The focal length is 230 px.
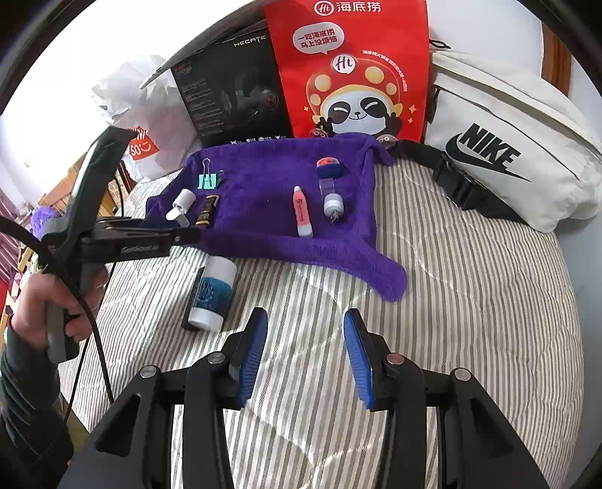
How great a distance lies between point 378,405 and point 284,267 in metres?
0.20

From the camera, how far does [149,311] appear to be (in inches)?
9.87

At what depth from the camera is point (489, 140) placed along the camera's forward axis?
21.0cm

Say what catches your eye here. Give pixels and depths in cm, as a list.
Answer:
- striped bedding (470, 301): 19.3 cm

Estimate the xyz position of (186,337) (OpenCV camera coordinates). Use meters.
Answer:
(-0.134, 0.092, 0.223)

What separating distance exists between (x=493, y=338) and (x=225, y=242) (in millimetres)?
312

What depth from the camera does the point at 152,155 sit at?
0.37 metres

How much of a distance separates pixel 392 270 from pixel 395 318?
46mm

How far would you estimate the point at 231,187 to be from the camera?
0.35 m

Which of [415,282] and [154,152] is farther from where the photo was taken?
[154,152]

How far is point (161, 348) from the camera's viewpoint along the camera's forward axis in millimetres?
217

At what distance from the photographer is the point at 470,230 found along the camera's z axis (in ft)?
0.79

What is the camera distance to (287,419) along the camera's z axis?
163 mm

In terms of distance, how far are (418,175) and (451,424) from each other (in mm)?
341

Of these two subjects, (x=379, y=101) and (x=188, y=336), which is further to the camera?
(x=379, y=101)

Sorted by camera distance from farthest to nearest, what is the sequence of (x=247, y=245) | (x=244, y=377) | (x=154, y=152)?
(x=154, y=152) → (x=247, y=245) → (x=244, y=377)

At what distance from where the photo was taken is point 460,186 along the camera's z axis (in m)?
0.25

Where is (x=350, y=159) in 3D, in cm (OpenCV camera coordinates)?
(6.6, -14.5, 32.4)
